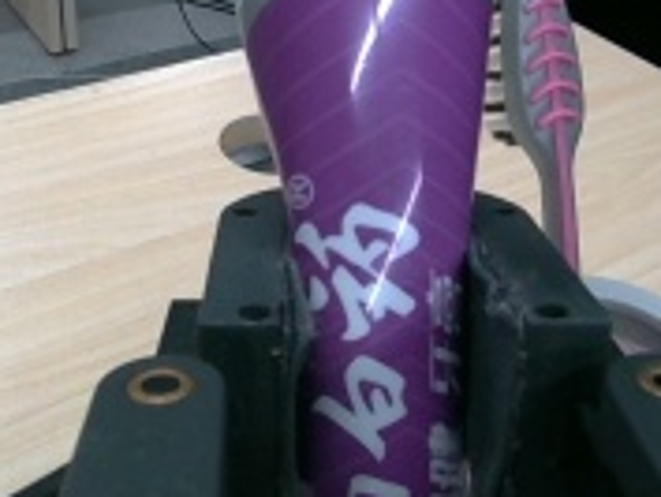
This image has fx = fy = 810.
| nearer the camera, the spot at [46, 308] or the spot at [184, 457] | The spot at [184, 457]. |
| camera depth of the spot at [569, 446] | 7.5 cm. |
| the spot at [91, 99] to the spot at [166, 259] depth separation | 7.9 cm. |
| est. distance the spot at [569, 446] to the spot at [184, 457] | 3.6 cm. |
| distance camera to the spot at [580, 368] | 7.4 cm. |
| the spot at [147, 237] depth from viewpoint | 32.2 cm. |
